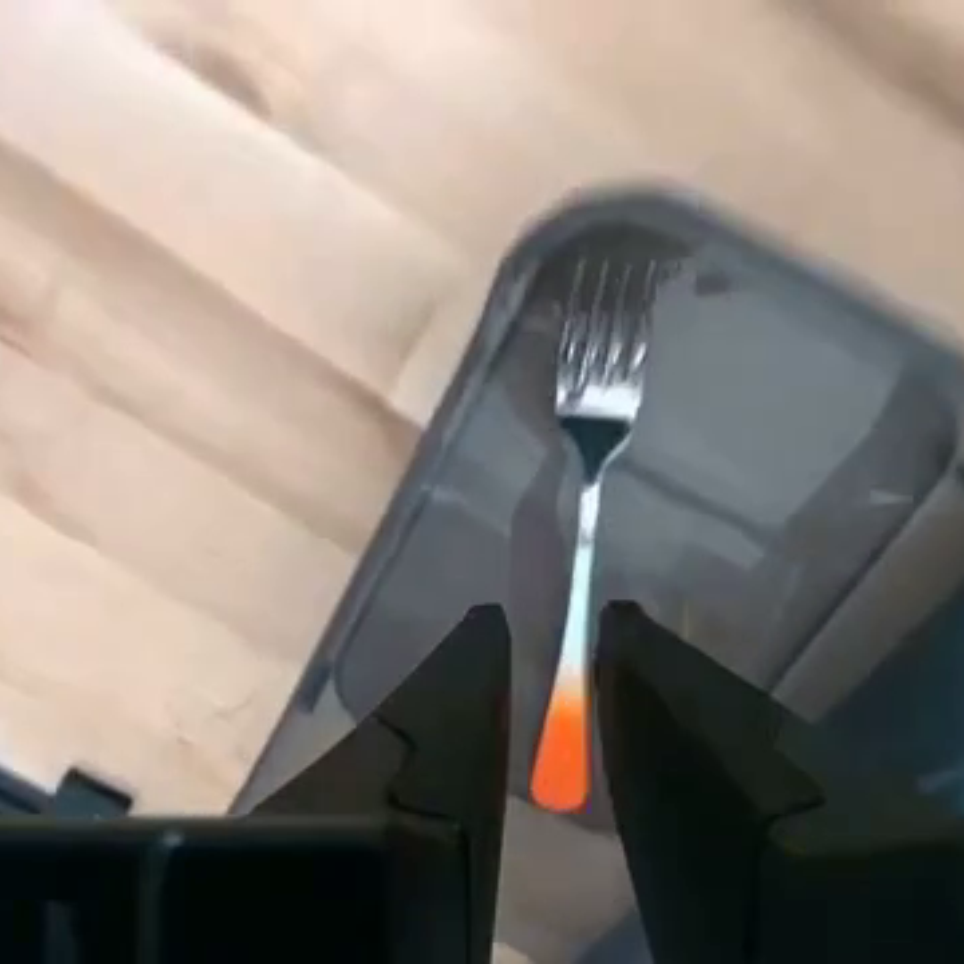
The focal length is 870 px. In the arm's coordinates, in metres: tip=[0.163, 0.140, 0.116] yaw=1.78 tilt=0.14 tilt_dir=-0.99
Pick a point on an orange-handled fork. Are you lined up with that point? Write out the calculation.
Orange-handled fork: at (606, 322)
Going straight down, the gripper lands at: (585, 362)
Offset right in the image ≈ 0.005 m
Offset up in the image ≈ 0.010 m
Image right, in the arm's axes = (cos(yaw), sin(yaw)) = (cos(1.78), sin(1.78)) = (-0.208, 0.978)
Image up, in the arm's axes = (-sin(yaw), cos(yaw)) = (-0.978, -0.208)
Move = offset right · image right + offset up · image up = 0.005 · (-0.208, 0.978) + 0.010 · (-0.978, -0.208) = (-0.011, 0.003) m
New position = tip + move = (0.163, 0.140) + (-0.011, 0.003) = (0.152, 0.143) m
Length of the move = √((-0.011)² + 0.003²) = 0.011 m
Lined up (within 0.02 m)? 0.011 < 0.02, so yes
